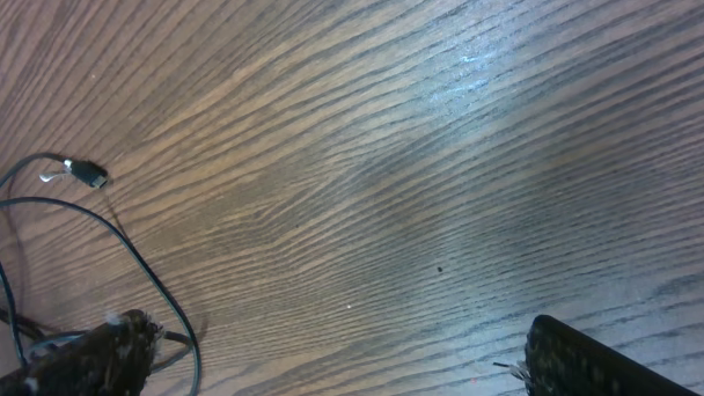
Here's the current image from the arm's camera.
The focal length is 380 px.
Query: Depth reading at pixel (365, 108)?
A. 0.179 m
B. 0.051 m
C. 0.096 m
D. 0.027 m
Result: A
Query: Distance from pixel (464, 100) to pixel (679, 351)?
A. 0.136 m
B. 0.326 m
C. 0.211 m
Result: A
Query: Estimate the distance between the camera and pixel (264, 367).
A. 0.354 m
B. 0.248 m
Result: B
Query: Nearer to camera: pixel (586, 312), or pixel (161, 278)?
A. pixel (586, 312)
B. pixel (161, 278)
Result: A
Query: the depth at pixel (464, 100)?
A. 0.162 m
B. 0.286 m
Result: A
Query: What is the distance between pixel (586, 312) and pixel (427, 118), measured point to point?
A. 0.110 m
B. 0.181 m
C. 0.298 m
Result: A
Query: how far apart pixel (365, 108) and pixel (264, 367)
A. 0.050 m
B. 0.181 m
C. 0.096 m
D. 0.344 m
Result: B
Query: what is distance of pixel (427, 118) to the camera
A. 0.094 m
B. 0.170 m
C. 0.309 m
Result: B
